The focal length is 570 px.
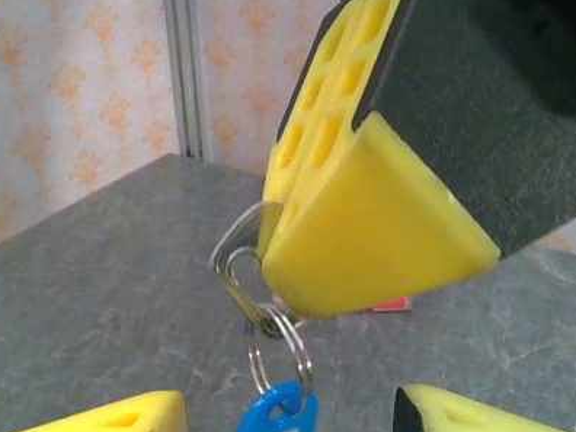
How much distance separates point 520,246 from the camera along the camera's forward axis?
0.324 ft

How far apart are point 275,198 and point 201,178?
731 millimetres

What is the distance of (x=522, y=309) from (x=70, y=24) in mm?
621

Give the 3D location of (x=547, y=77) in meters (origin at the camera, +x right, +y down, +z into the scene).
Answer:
(0.045, -0.024, 0.099)

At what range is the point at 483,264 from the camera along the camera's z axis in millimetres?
97

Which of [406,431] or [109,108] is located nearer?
[406,431]

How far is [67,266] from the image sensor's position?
0.64 m

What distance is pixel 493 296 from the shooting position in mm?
587

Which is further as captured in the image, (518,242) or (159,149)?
(159,149)

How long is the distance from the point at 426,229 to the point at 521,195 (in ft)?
0.06

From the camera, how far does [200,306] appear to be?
1.889 feet

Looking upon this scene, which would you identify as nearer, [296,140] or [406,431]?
[406,431]

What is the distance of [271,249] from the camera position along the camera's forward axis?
0.11m

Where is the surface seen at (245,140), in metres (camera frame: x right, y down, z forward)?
(-0.069, -0.120, 0.906)

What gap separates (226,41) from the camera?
2.762 ft

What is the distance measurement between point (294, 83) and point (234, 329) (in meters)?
0.41

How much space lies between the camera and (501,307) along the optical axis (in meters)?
0.57

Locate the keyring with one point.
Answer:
[243, 262]
